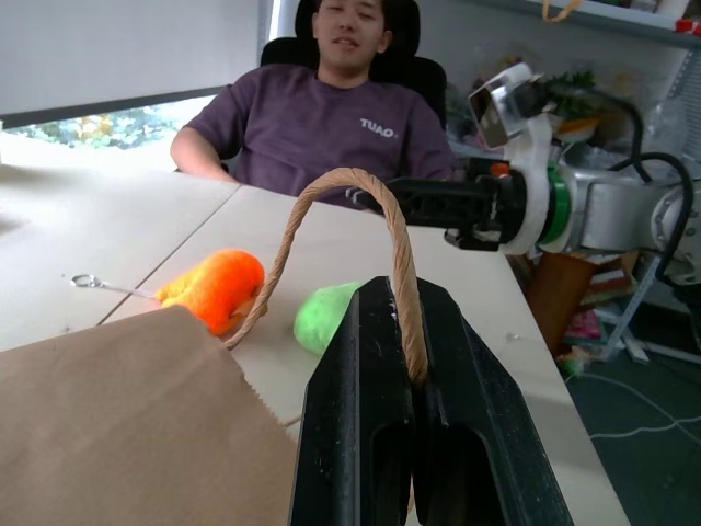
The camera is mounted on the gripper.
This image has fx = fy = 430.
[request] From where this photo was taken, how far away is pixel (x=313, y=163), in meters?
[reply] Roughly 0.895 m.
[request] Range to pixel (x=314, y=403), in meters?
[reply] 0.063 m, roughly.
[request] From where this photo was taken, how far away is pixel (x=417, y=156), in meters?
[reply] Pixel (x=417, y=156) sits about 0.914 m away.
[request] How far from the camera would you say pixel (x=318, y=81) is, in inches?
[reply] Maybe 35.2 in.
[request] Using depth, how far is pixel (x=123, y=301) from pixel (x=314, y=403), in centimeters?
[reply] Straight line: 37.9 cm.
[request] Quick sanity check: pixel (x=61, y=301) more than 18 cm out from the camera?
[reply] Yep.
